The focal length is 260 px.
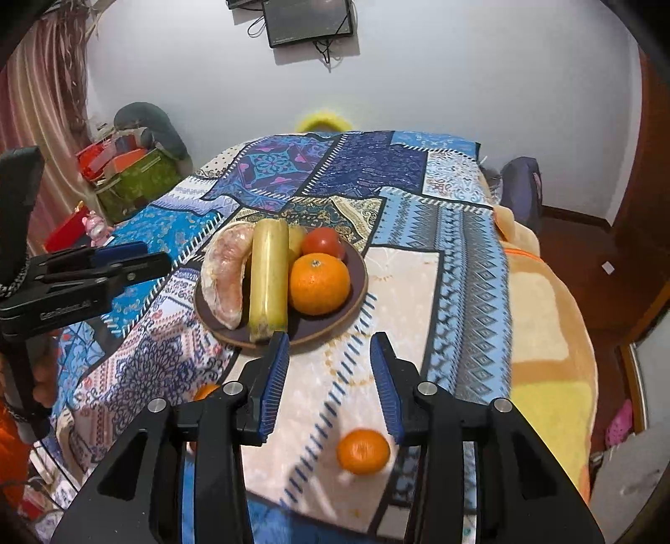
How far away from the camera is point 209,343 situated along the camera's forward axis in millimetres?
248

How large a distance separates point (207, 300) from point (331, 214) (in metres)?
0.23

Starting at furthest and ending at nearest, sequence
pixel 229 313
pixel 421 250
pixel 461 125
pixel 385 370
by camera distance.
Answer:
1. pixel 461 125
2. pixel 421 250
3. pixel 229 313
4. pixel 385 370

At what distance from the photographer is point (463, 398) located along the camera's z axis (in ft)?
0.58

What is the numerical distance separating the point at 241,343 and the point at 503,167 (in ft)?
5.02

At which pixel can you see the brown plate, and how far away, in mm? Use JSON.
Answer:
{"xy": [356, 268], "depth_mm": 283}

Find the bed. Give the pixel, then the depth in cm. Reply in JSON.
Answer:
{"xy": [456, 268], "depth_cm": 26.4}

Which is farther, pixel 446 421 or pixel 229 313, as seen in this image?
pixel 229 313

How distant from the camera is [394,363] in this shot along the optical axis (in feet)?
0.29

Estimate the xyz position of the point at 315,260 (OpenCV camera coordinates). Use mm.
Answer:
(-11, -15, 242)

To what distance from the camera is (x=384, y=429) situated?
17.4cm

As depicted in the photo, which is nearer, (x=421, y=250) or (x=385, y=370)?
(x=385, y=370)

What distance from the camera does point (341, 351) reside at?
22.7 cm

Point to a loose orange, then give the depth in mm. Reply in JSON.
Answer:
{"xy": [363, 451], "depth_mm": 145}

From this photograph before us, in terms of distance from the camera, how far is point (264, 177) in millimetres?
480

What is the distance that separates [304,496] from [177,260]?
346mm

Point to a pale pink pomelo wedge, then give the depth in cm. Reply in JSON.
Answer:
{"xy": [228, 275], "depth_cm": 24.2}

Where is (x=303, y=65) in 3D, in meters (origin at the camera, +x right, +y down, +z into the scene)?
(-0.112, -1.030, 0.947)

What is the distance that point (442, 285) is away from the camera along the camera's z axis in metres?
0.26

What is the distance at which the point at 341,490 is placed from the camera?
0.14 meters

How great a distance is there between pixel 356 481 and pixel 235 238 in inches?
9.51
